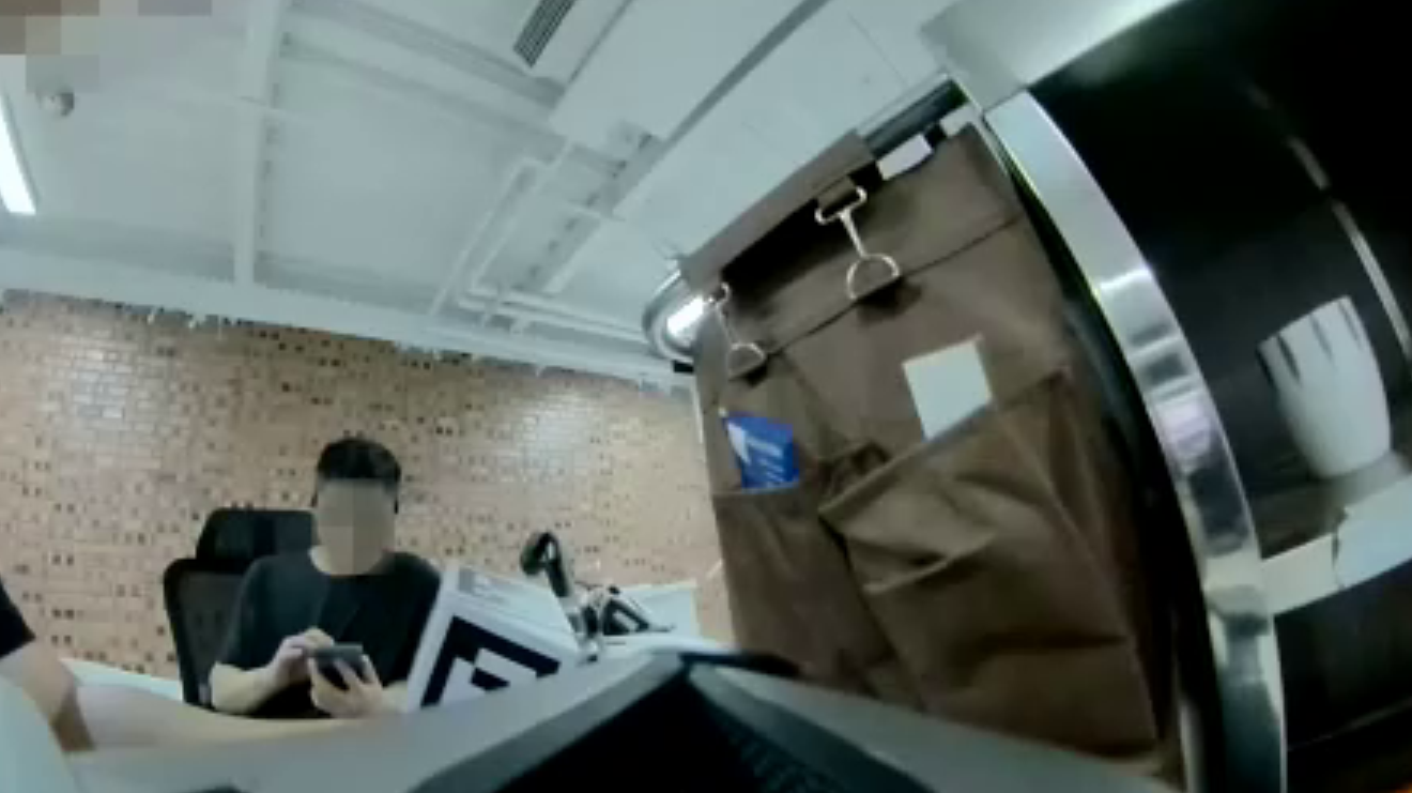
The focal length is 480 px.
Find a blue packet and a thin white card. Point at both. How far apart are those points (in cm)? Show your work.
Blue packet: pixel (765, 447), depth: about 25.3 cm
Thin white card: pixel (951, 386), depth: about 18.0 cm
Offset across the image: about 7.1 cm
Depth offset = 25.3 - 18.0 = 7.3 cm
Straight-line distance = sqrt(offset across the image^2 + depth offset^2) = sqrt(7.1^2 + 7.3^2) = 10.2 cm
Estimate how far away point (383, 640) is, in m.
0.823
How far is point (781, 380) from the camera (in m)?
0.316
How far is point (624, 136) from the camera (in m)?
2.133
